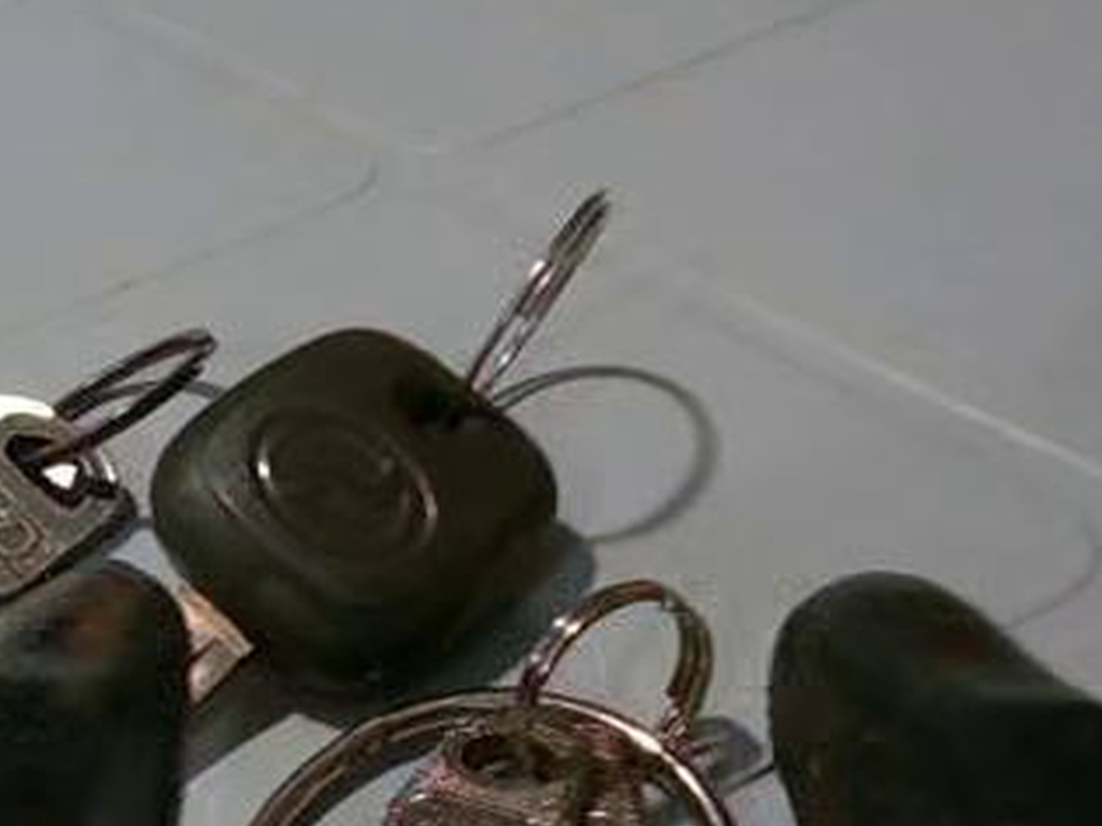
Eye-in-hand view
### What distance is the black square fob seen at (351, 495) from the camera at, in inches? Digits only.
5.0

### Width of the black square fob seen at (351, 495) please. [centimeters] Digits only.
3.2

